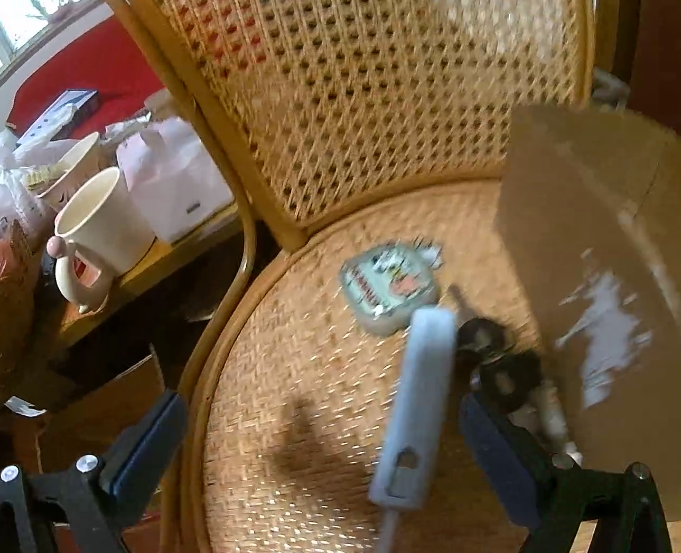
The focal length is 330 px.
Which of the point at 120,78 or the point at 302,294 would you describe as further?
the point at 120,78

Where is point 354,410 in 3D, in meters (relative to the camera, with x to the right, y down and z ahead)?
(0.009, 0.080, 0.184)

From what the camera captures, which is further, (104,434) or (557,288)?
(104,434)

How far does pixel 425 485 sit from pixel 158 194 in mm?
305

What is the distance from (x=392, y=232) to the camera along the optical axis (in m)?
0.269

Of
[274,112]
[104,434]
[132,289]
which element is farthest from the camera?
[104,434]

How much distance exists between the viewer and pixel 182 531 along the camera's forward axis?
14.5cm

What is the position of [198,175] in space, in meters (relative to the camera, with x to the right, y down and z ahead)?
(-0.133, -0.098, 0.278)

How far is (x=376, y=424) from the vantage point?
176 millimetres

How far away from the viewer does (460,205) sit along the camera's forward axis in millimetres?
277

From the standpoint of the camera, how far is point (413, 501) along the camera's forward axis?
0.403 feet

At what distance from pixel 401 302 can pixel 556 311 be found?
9.7cm

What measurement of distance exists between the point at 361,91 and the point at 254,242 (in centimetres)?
14.9

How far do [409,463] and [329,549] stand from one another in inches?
2.81

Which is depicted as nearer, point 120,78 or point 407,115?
point 407,115

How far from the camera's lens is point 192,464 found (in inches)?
6.96

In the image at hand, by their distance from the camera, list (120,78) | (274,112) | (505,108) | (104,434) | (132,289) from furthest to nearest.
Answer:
(120,78) > (104,434) > (132,289) > (505,108) > (274,112)

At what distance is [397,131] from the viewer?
248mm

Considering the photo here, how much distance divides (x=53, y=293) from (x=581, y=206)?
52.6 cm

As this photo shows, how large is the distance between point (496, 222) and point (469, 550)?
23.8 cm

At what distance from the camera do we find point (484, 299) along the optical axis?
0.213m

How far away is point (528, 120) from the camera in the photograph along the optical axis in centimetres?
15.7

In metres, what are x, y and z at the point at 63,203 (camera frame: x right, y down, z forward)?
(-0.418, -0.122, 0.355)
